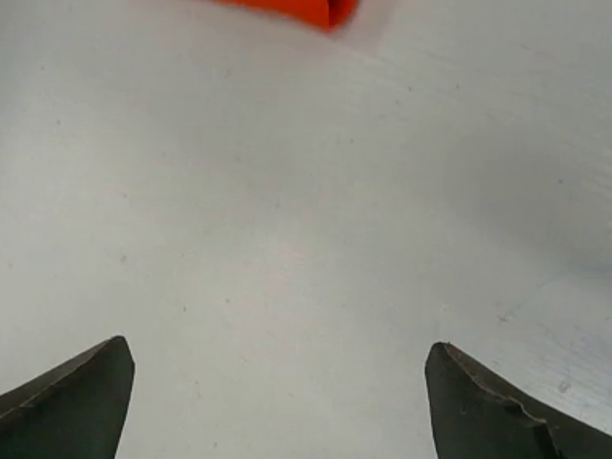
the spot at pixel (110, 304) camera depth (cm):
44.5
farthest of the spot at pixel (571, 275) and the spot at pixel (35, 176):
spot at pixel (35, 176)
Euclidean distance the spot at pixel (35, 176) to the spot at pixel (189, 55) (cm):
18.3
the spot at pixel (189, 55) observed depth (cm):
40.3
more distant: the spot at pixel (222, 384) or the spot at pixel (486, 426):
spot at pixel (222, 384)
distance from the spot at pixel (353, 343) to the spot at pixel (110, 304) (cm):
20.2
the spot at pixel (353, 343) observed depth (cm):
33.3
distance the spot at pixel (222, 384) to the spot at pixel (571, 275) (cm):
21.9
